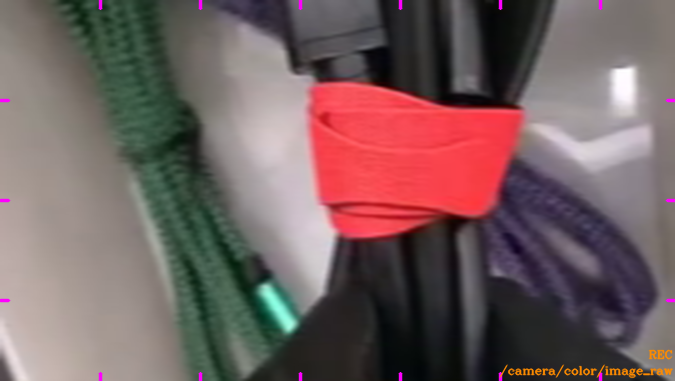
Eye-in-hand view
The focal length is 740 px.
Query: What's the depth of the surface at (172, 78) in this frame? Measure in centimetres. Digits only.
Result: 17.3
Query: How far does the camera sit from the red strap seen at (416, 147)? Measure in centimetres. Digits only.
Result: 8.7
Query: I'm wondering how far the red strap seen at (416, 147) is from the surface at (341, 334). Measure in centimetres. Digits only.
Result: 2.3
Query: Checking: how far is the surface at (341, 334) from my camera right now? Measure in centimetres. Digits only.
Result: 8.2
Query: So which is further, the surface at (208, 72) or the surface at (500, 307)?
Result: surface at (208, 72)
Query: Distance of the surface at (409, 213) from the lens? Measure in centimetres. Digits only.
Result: 8.9
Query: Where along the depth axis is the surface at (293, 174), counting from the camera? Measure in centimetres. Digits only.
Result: 17.7
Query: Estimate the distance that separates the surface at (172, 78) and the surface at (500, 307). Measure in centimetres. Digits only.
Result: 10.8
